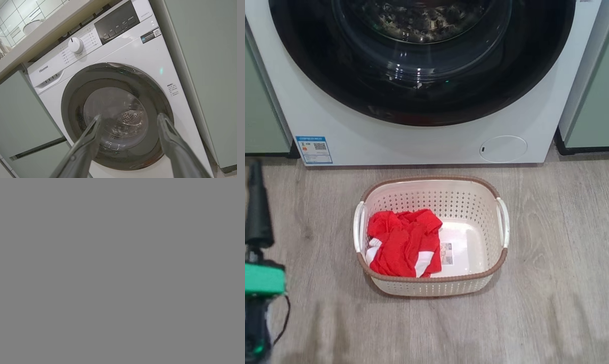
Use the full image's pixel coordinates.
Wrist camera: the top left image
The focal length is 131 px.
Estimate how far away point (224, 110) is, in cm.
48.6
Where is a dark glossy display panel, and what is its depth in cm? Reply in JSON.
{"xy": [116, 21], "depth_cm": 45.8}
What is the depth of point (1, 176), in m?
0.79
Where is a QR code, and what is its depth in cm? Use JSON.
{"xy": [157, 32], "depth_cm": 43.5}
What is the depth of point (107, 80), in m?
0.49
